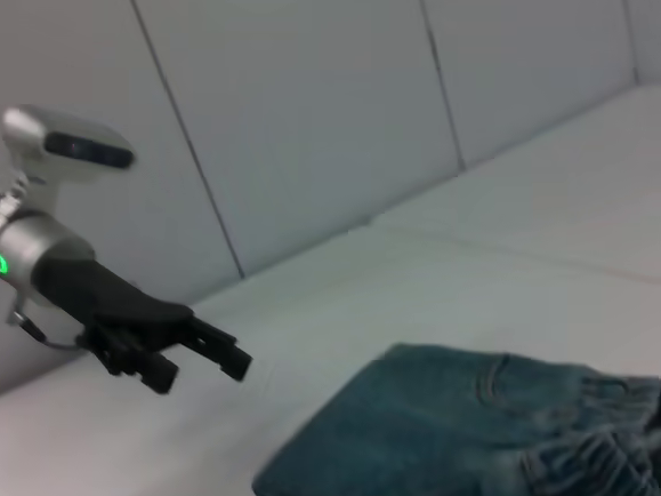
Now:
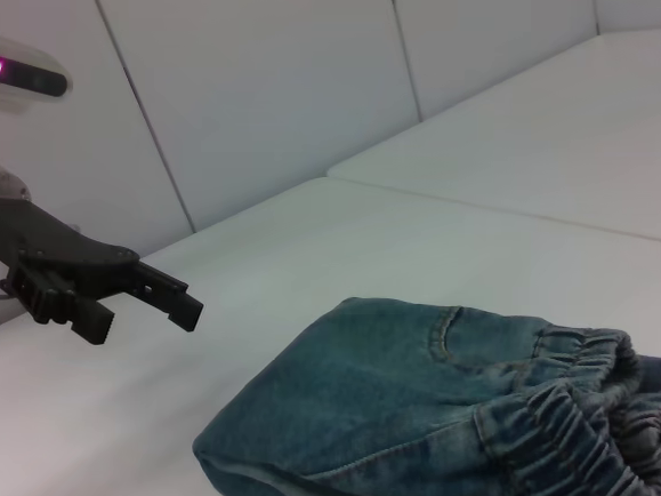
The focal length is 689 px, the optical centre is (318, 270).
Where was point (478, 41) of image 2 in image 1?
[518, 93]
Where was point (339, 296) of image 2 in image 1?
[385, 340]
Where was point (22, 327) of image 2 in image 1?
[81, 370]
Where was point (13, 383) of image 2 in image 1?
[73, 423]
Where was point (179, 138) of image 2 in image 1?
[230, 190]
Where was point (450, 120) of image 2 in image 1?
[491, 169]
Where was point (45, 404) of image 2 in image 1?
[104, 443]
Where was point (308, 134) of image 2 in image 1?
[353, 184]
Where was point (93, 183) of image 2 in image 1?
[149, 233]
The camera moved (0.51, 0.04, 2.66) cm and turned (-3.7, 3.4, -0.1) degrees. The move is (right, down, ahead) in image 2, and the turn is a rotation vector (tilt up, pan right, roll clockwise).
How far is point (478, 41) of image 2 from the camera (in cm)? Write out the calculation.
In image 1: (518, 93)
Lens distortion: small
Without the rotation = (518, 93) rotated by (3.7, -3.4, 0.1) degrees = (478, 48)
Parallax in y = 48 - 41 = 7 px, too small to triangulate
Depth ≈ 111.3 cm
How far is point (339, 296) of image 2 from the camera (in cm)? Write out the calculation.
In image 1: (385, 340)
Lens distortion: small
Without the rotation = (385, 340) rotated by (3.7, -3.4, 0.1) degrees = (344, 295)
Parallax in x = 344 - 339 = 5 px, too small to triangulate
Depth ≈ 64.6 cm
